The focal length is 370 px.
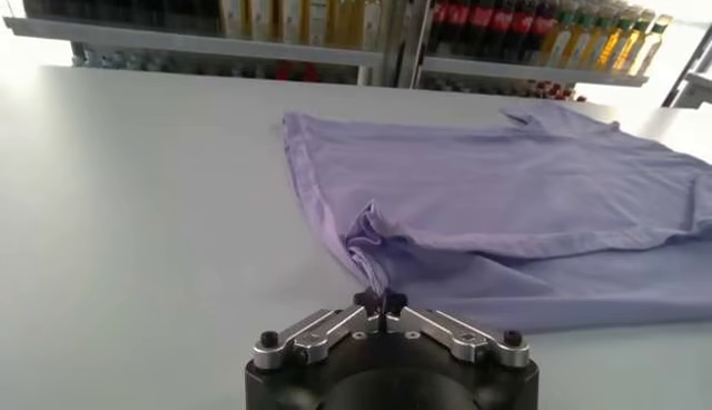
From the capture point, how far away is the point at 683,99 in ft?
3.802

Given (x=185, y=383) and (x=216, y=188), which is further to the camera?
(x=216, y=188)

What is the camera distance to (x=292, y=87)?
52.1 cm

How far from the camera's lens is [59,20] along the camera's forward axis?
0.849m

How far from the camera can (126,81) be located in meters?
0.454

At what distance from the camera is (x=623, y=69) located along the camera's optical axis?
4.095 ft

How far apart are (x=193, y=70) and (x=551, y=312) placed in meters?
1.193

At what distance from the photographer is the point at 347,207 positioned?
30.6cm

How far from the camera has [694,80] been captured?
44.01 inches

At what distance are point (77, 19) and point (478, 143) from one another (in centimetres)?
98.1

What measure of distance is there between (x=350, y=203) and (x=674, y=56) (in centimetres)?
241.5

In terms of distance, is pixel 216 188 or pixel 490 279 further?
pixel 216 188

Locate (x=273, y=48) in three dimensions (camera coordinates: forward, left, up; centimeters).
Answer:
(95.7, 21.8, 42.4)

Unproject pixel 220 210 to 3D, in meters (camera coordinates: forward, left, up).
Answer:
(0.289, 0.107, 0.001)

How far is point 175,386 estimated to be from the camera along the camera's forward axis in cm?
17.9

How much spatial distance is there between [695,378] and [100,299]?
36.5cm

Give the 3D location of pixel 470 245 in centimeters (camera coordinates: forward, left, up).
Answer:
(27.6, -8.5, -2.6)

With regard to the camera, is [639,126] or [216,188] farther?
[639,126]

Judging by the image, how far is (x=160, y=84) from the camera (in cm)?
46.4

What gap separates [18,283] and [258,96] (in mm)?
336

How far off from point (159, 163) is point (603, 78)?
4.619 feet

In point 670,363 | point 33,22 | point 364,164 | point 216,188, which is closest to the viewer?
point 670,363

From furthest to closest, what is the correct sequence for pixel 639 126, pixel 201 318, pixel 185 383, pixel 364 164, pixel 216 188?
pixel 639 126, pixel 364 164, pixel 216 188, pixel 201 318, pixel 185 383
